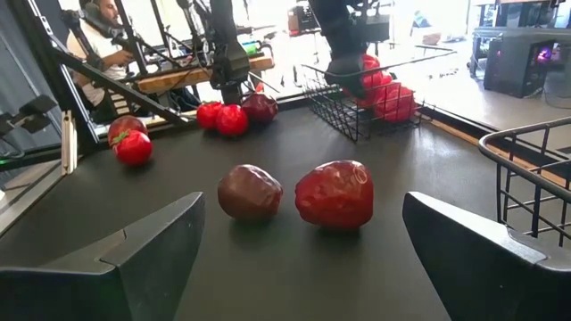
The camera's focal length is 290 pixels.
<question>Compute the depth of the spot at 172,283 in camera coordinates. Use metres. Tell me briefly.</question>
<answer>Close to 0.08 meters.</answer>
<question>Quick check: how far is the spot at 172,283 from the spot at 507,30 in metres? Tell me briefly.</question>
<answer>~4.26 meters</answer>
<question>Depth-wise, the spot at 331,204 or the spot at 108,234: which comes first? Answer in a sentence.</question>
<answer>That's the spot at 331,204.</answer>
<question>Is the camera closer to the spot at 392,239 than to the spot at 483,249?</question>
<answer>no</answer>
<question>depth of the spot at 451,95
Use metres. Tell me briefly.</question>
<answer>About 3.40 meters from the camera.</answer>
